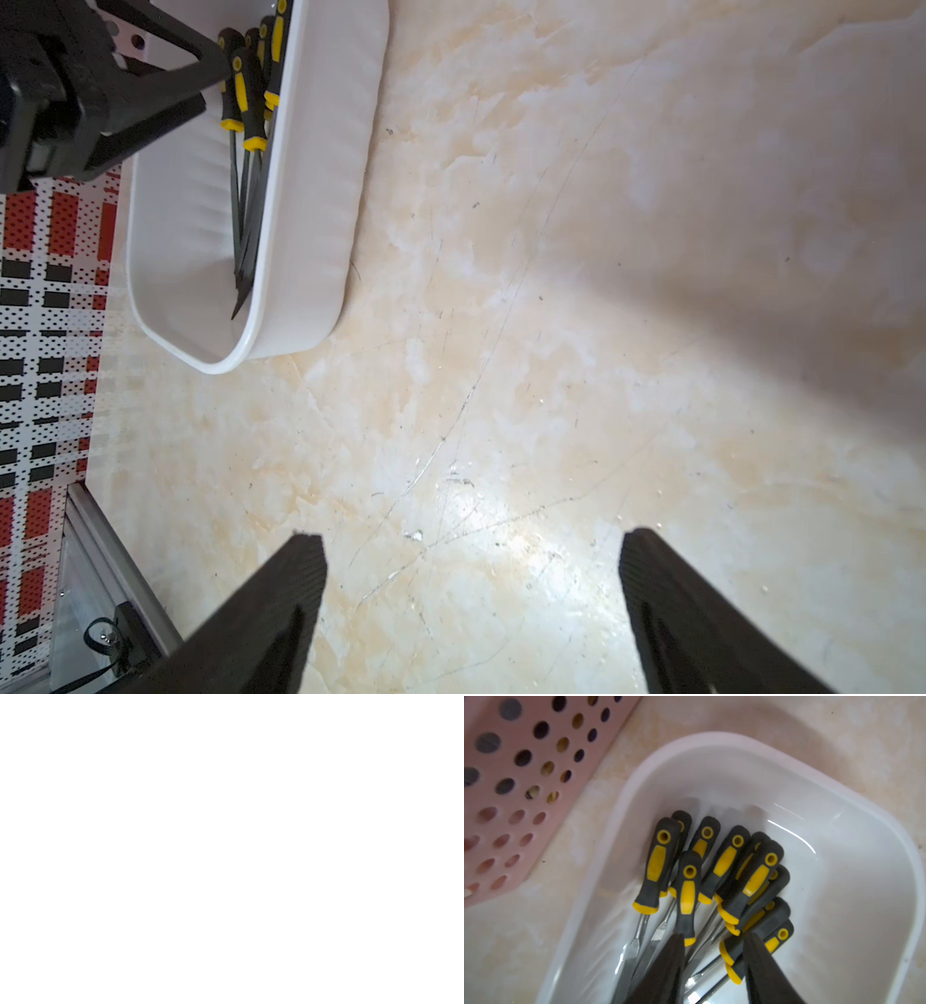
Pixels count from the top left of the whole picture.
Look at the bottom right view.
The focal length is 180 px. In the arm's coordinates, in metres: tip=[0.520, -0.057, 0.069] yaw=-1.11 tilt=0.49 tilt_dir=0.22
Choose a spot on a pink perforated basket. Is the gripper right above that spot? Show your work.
Pink perforated basket: at (506, 778)
Spot straight below the gripper: (704, 905)
Offset right in the image ≈ -0.094 m
Offset up in the image ≈ 0.077 m
Image right, in the arm's axes = (cos(yaw), sin(yaw)) = (cos(-1.11), sin(-1.11)) = (0.445, -0.896)
Image up, in the arm's axes = (-sin(yaw), cos(yaw)) = (0.896, 0.445)
Move = offset right * image right + offset up * image up = -0.094 * (0.445, -0.896) + 0.077 * (0.896, 0.445) = (0.027, 0.118) m
Goal = tip + move = (0.520, -0.057) + (0.027, 0.118) = (0.547, 0.061) m
Distance to move = sqrt(0.027^2 + 0.118^2) = 0.121 m
Lined up (within 0.02 m)? 0.121 >= 0.02, so no
